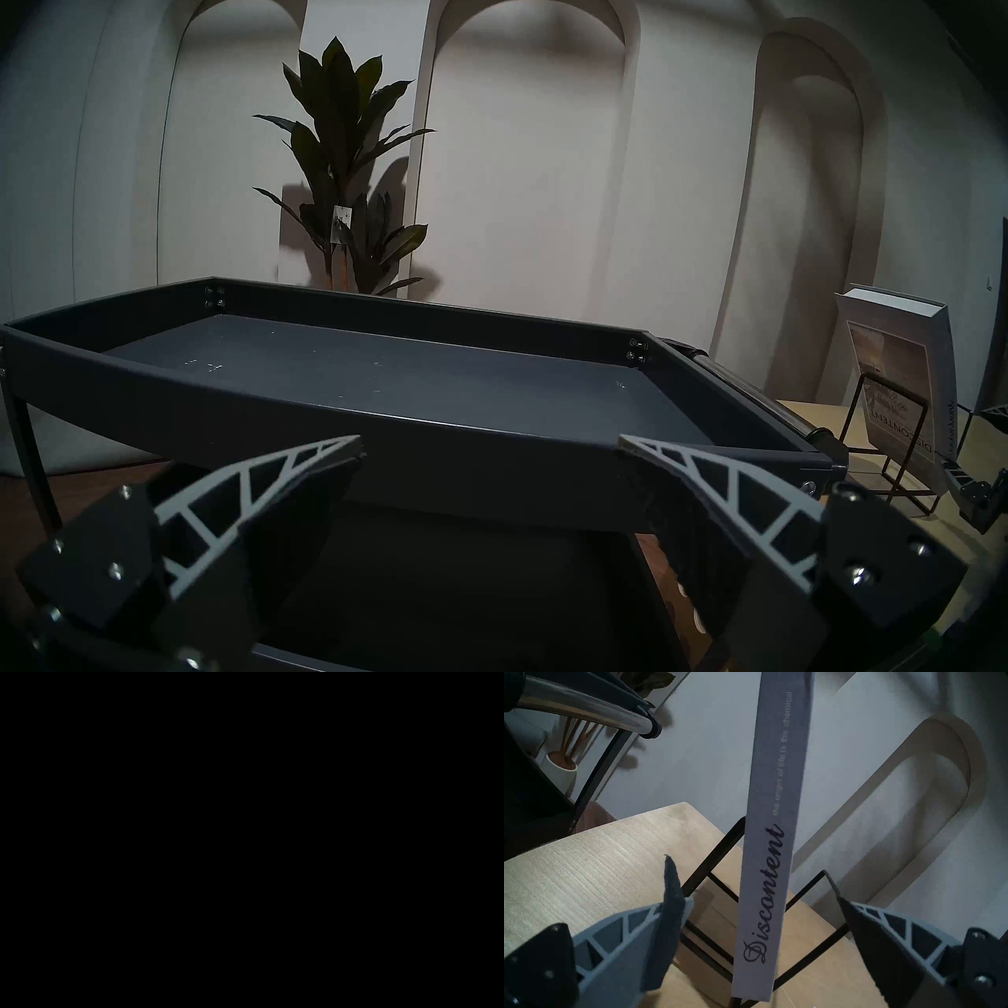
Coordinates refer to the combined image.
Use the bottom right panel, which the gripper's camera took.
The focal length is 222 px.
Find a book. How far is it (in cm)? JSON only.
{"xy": [775, 815], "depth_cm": 12.3}
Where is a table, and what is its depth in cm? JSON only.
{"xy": [572, 867], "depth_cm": 17.5}
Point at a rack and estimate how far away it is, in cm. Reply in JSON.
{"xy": [721, 850], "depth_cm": 16.1}
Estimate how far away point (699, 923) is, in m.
0.250
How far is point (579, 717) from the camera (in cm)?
17.5
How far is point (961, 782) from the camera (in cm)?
151.1
